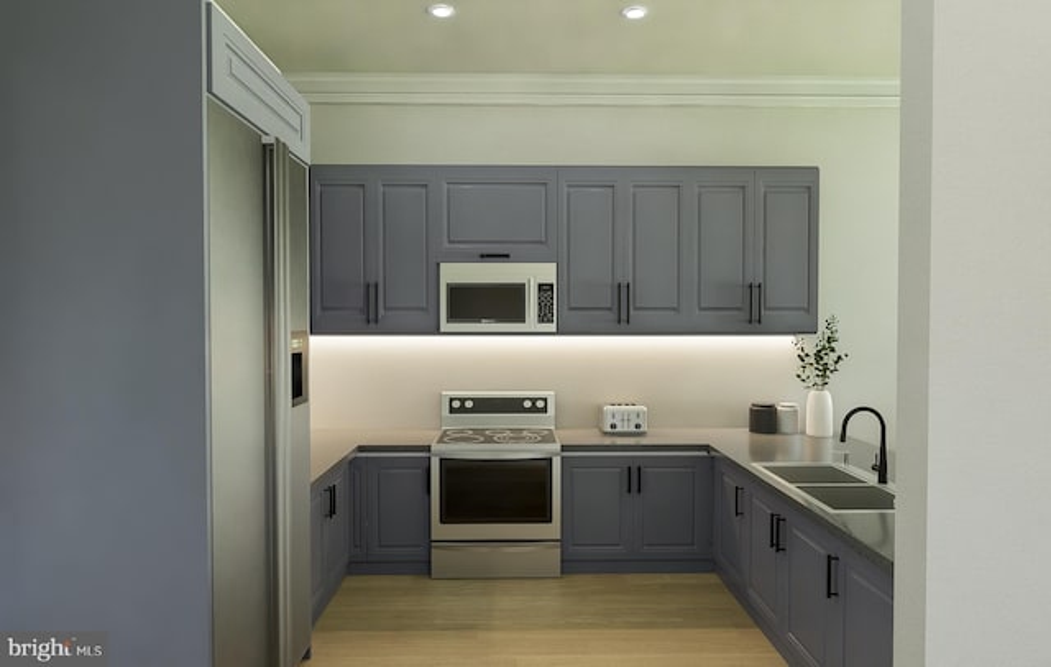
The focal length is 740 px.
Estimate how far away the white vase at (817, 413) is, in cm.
420.7
